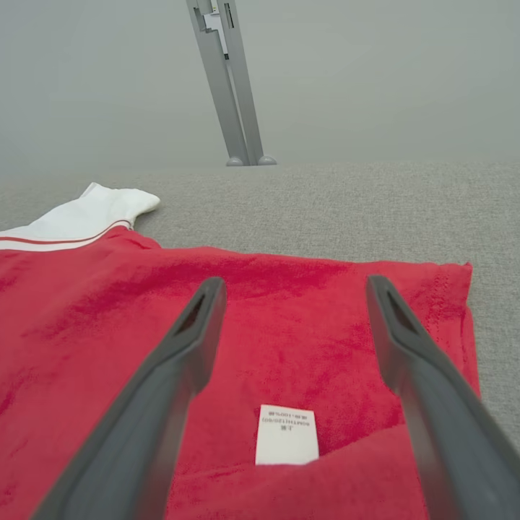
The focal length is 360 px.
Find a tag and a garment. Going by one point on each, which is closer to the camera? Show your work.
Tag: at (287, 434), depth ≈ 15.6 cm
Garment: at (40, 320), depth ≈ 23.7 cm
Depths: 15.6 < 23.7
Answer: tag
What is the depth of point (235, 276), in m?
0.236
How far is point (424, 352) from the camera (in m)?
0.078
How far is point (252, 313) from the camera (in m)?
0.226
